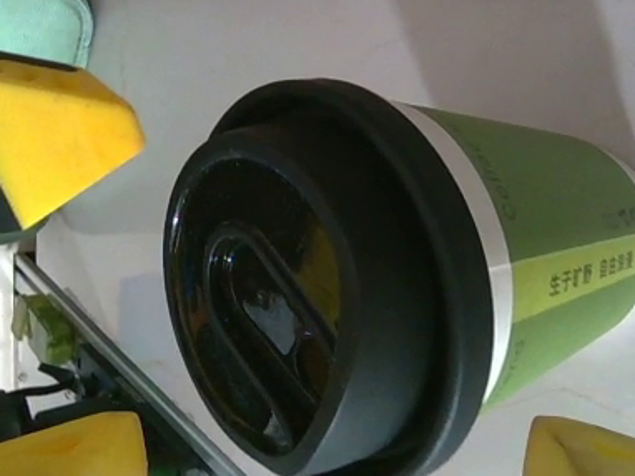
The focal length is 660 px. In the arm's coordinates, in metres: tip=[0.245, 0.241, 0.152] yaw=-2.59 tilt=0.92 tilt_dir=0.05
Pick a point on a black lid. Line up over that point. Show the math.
Black lid: at (331, 297)
Where the gripper would land: (459, 400)
Offset right in the picture: about -0.020 m
Offset up in the picture: about 0.017 m
Picture right, in the arm's axes = (cos(yaw), sin(yaw)) = (cos(-2.59), sin(-2.59)) = (-0.852, -0.524)
Picture up, in the arm's axes = (-sin(yaw), cos(yaw)) = (0.524, -0.852)
Move = offset right * picture right + offset up * picture up = -0.020 * (-0.852, -0.524) + 0.017 * (0.524, -0.852) = (0.026, -0.004) m
Target = tip + move = (0.245, 0.241) + (0.026, -0.004) = (0.271, 0.237) m
Distance to move = sqrt(0.026^2 + (-0.004)^2) = 0.026 m
Lined up to begin with (within 0.02 m)? 0.026 >= 0.02, so no
